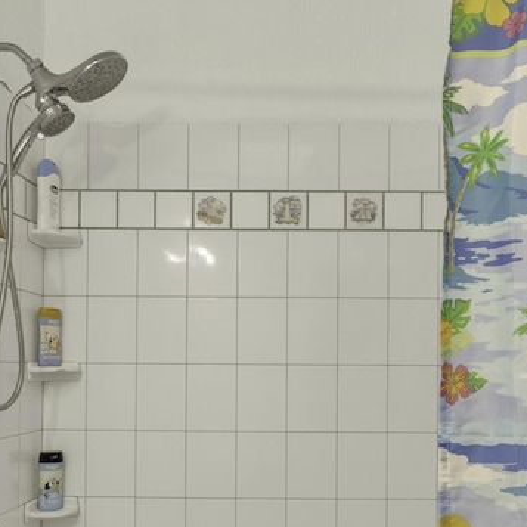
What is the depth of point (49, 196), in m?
2.127
